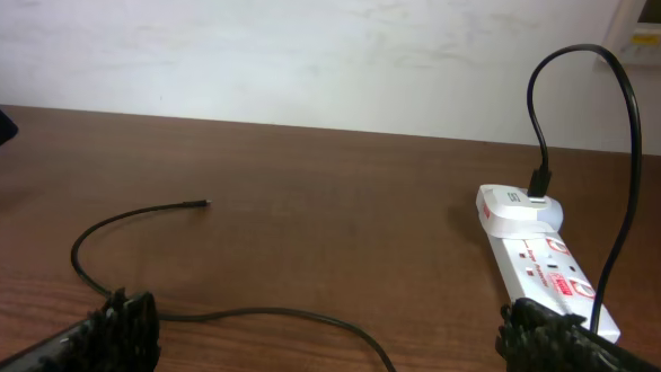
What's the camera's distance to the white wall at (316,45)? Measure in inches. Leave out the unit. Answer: 21.9
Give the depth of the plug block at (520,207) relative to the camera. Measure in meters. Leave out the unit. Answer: 0.337
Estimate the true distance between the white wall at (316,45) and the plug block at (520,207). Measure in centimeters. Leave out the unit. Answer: 37.8
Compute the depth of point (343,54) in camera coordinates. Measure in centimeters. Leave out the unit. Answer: 55.8
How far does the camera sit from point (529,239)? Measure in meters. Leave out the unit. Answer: 0.343
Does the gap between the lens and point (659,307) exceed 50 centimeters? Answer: Nope.
